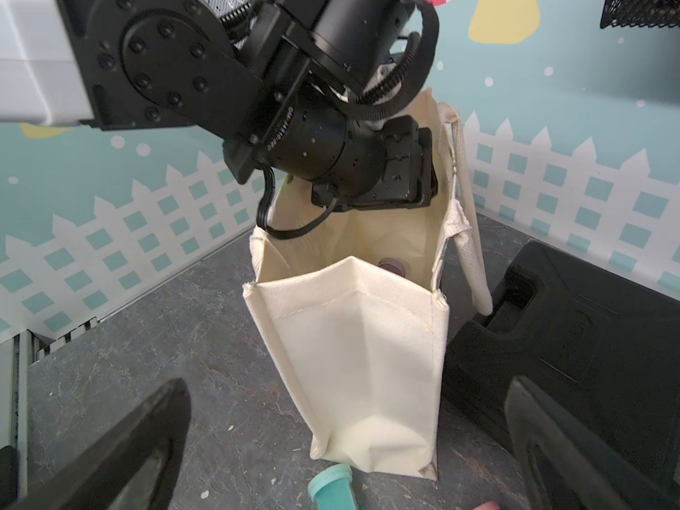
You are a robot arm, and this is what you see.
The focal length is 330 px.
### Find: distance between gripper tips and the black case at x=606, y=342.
Approximately 362 mm.

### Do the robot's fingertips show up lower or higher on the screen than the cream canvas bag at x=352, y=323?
Lower.

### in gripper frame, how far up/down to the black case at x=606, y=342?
Down 167 mm.

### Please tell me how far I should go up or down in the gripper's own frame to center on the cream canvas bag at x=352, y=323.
Down 75 mm.

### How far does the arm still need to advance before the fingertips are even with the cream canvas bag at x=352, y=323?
Approximately 111 mm.

